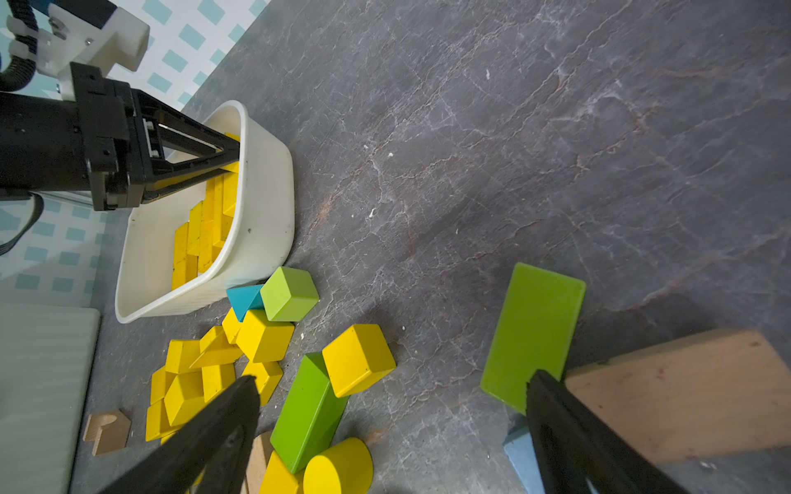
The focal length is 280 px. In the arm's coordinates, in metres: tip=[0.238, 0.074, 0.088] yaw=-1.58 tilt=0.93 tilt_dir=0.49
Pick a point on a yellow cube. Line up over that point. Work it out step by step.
Yellow cube: at (267, 373)
Where the gripper would land: (465, 373)
Gap right in the picture: about -0.159 m
Gap up in the picture: about -0.009 m
Picture right, in the arm's axes = (cos(yaw), sin(yaw)) = (cos(-1.58), sin(-1.58)) = (-0.009, -1.000)
Picture up, in the arm's axes = (-sin(yaw), cos(yaw)) = (1.000, -0.009)
Move = gap right * picture right + gap up * picture up = -0.159 * (-0.009, -1.000) + (-0.009) * (1.000, -0.009) = (-0.008, 0.159) m
Target = tip + move = (0.238, 0.074) + (-0.008, 0.159) = (0.230, 0.233) m
Distance to move = sqrt((-0.008)^2 + 0.159^2) = 0.159 m
Already lined up (within 0.02 m)? 0.159 >= 0.02, so no
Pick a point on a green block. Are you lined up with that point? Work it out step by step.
Green block: at (545, 295)
Where the gripper would land: (465, 373)
Gap right in the picture: about 0.048 m
Gap up in the picture: about 0.034 m
Picture right, in the arm's axes = (cos(yaw), sin(yaw)) = (cos(-1.58), sin(-1.58)) = (-0.009, -1.000)
Picture up, in the arm's axes = (-sin(yaw), cos(yaw)) = (1.000, -0.009)
Move = gap right * picture right + gap up * picture up = 0.048 * (-0.009, -1.000) + 0.034 * (1.000, -0.009) = (0.034, -0.048) m
Target = tip + move = (0.238, 0.074) + (0.034, -0.048) = (0.272, 0.026) m
Distance to move = sqrt(0.034^2 + (-0.048)^2) = 0.059 m
Lined up (within 0.02 m)? 0.059 >= 0.02, so no
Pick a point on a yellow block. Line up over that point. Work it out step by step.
Yellow block: at (358, 357)
Where the gripper would land: (465, 373)
Gap right in the picture: about -0.054 m
Gap up in the picture: about 0.007 m
Picture right, in the arm's axes = (cos(yaw), sin(yaw)) = (cos(-1.58), sin(-1.58)) = (-0.009, -1.000)
Picture up, in the arm's axes = (-sin(yaw), cos(yaw)) = (1.000, -0.009)
Move = gap right * picture right + gap up * picture up = -0.054 * (-0.009, -1.000) + 0.007 * (1.000, -0.009) = (0.007, 0.054) m
Target = tip + move = (0.238, 0.074) + (0.007, 0.054) = (0.245, 0.128) m
Distance to move = sqrt(0.007^2 + 0.054^2) = 0.054 m
Already lined up (within 0.02 m)? 0.054 >= 0.02, so no
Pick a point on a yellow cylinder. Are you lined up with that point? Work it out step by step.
Yellow cylinder: at (339, 472)
Where the gripper would land: (465, 373)
Gap right in the picture: about -0.069 m
Gap up in the picture: about -0.051 m
Picture right, in the arm's axes = (cos(yaw), sin(yaw)) = (cos(-1.58), sin(-1.58)) = (-0.009, -1.000)
Picture up, in the arm's axes = (-sin(yaw), cos(yaw)) = (1.000, -0.009)
Move = gap right * picture right + gap up * picture up = -0.069 * (-0.009, -1.000) + (-0.051) * (1.000, -0.009) = (-0.050, 0.069) m
Target = tip + move = (0.238, 0.074) + (-0.050, 0.069) = (0.188, 0.143) m
Distance to move = sqrt((-0.050)^2 + 0.069^2) = 0.085 m
Lined up (within 0.02 m)? 0.085 >= 0.02, so no
